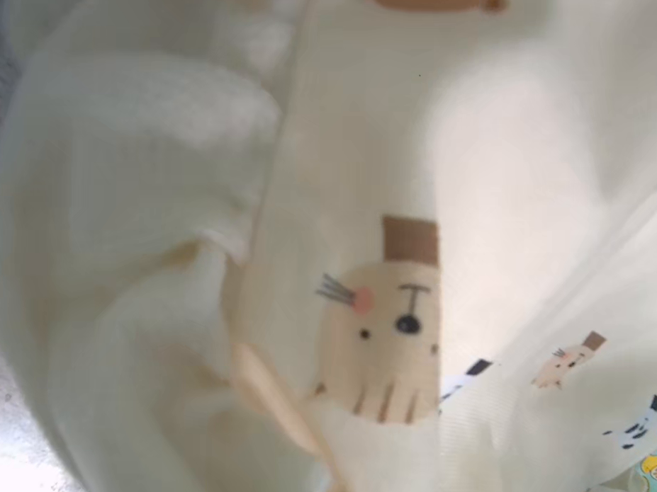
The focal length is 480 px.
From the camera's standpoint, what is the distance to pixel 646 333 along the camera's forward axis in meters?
0.227

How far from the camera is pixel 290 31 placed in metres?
0.086

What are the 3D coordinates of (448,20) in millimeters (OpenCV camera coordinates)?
(20, -35, 88)

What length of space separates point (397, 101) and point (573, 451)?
22.1 centimetres

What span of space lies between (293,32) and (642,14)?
66mm

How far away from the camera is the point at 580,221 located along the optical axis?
0.107 meters

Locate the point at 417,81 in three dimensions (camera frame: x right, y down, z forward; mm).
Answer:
(14, -25, 85)

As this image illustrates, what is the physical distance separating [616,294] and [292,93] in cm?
16.0

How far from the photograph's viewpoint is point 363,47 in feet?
0.283

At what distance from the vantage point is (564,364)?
0.205 m

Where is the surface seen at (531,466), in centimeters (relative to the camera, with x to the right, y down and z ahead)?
(9.4, 9.7, 21.9)

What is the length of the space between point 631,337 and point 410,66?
0.194 m

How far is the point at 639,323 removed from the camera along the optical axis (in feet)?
0.716

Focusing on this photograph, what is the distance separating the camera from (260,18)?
85 mm

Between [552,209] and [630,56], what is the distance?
0.029 m

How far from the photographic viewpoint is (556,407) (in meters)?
0.219

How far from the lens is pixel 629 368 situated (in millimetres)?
235

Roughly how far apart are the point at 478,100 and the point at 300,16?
0.109ft
